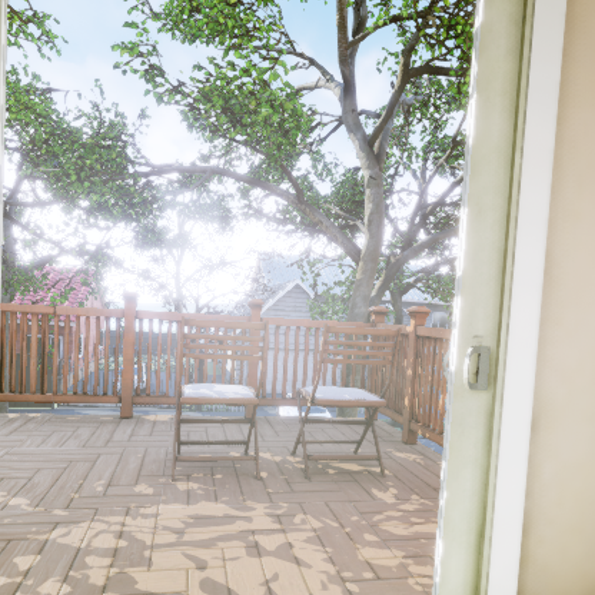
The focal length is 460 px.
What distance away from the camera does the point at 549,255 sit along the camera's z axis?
4.61 feet

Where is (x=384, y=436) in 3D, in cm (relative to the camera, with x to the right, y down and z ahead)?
(73, 120, 381)

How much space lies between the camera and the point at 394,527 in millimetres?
2118

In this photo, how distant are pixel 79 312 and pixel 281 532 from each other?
2.73m

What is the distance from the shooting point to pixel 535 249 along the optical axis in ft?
4.45

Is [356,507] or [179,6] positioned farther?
[179,6]

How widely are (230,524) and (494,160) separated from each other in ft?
5.93

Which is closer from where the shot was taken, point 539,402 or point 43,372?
point 539,402

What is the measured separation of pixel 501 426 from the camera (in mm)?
1320

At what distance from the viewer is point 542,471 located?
1.39 metres

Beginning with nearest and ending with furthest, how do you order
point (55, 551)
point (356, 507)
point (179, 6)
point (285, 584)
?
point (285, 584) < point (55, 551) < point (356, 507) < point (179, 6)

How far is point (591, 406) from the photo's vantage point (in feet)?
4.69

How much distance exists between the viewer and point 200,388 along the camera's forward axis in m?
2.71

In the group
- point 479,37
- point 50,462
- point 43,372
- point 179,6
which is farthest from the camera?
point 179,6

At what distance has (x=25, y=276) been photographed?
12.7 m

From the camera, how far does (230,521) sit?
2056 mm

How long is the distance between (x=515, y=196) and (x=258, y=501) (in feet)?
6.07

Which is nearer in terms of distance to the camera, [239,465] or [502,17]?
[502,17]

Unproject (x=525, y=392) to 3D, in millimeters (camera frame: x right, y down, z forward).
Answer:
(662, 285, 1340)

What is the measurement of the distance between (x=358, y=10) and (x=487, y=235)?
36.3 feet

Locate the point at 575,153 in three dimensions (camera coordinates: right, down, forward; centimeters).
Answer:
(82, -41, 143)

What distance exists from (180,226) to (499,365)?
3578 cm

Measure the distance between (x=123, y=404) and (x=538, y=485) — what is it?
3.38 m
